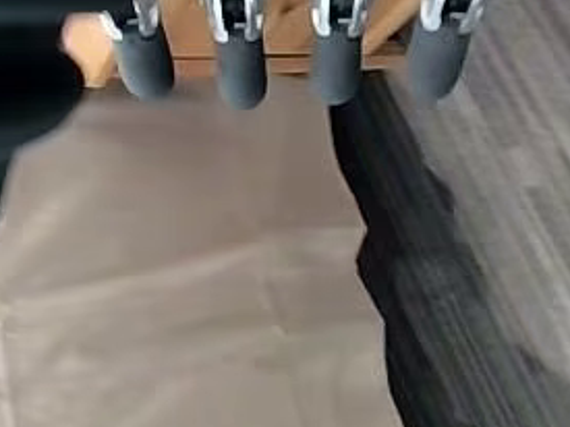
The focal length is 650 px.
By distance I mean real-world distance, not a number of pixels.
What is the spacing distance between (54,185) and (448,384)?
1.679ft

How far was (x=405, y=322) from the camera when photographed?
81.2 centimetres

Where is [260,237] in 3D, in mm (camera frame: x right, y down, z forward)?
(-24, 22, 609)

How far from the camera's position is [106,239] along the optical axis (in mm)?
535

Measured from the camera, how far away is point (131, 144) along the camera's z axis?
572mm

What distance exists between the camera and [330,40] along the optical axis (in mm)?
166

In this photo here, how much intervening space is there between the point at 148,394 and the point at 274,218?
8.02 inches

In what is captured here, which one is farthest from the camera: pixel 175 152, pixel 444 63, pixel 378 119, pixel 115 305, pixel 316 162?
pixel 378 119

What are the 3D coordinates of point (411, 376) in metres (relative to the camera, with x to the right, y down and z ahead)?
(0.156, 0.202, 0.821)

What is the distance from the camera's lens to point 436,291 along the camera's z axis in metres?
0.775

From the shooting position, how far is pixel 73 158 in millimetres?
541

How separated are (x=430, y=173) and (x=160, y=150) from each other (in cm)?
32.6

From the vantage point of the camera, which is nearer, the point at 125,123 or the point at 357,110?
the point at 125,123

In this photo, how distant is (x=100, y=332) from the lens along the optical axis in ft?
1.672

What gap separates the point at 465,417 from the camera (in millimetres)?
775

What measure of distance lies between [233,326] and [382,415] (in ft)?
0.549

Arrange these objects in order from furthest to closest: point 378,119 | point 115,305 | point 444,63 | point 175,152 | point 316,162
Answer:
point 378,119, point 316,162, point 175,152, point 115,305, point 444,63

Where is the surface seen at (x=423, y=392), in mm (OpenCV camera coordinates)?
(169, 219, 811)

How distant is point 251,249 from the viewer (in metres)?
0.599

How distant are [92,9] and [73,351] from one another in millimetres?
469

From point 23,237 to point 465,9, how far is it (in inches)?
17.43

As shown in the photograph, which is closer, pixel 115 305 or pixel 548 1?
pixel 115 305

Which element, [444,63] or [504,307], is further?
[504,307]
